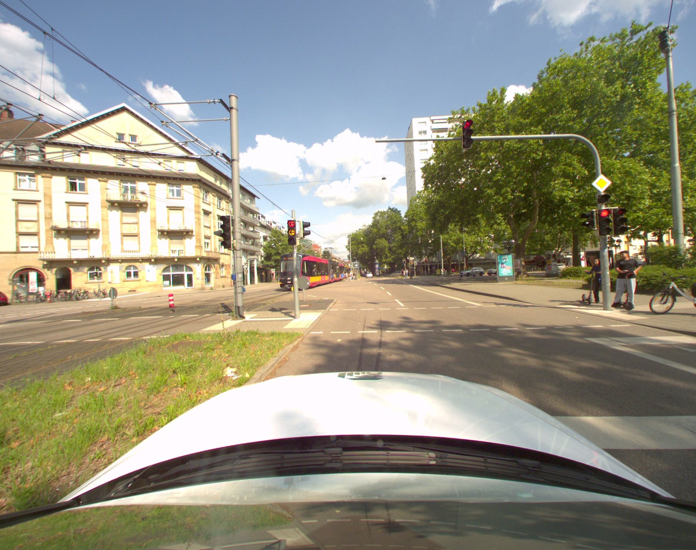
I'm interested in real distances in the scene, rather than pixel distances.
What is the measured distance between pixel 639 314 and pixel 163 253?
44.4m

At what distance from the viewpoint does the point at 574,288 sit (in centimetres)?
1439

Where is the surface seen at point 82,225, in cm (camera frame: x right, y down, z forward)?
(-3165, -581, 3359)

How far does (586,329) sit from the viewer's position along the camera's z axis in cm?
624

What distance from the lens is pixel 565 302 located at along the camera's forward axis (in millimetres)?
10375

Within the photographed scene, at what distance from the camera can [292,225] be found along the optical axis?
8.77 metres

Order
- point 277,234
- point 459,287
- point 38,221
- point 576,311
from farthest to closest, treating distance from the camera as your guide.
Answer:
1. point 277,234
2. point 38,221
3. point 459,287
4. point 576,311

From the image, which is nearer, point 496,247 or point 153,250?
point 153,250

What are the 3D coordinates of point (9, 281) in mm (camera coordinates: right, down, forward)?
(-37950, 678, 32051)

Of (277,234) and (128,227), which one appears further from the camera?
(277,234)

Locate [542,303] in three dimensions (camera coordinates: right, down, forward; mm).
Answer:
(7676, 1101, 10522)

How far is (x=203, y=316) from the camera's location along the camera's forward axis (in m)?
10.8

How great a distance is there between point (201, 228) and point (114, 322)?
32835mm

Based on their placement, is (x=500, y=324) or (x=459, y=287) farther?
(x=459, y=287)

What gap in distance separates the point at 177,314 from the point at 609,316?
50.7ft

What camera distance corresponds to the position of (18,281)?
33076 millimetres

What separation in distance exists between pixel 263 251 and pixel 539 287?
224 ft

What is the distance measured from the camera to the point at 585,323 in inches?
271

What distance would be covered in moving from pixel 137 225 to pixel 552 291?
44.5 m

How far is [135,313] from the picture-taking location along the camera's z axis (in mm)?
12985

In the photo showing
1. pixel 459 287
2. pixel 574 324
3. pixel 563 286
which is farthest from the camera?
pixel 459 287

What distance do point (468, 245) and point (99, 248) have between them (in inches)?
2297

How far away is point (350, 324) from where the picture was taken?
7637 mm
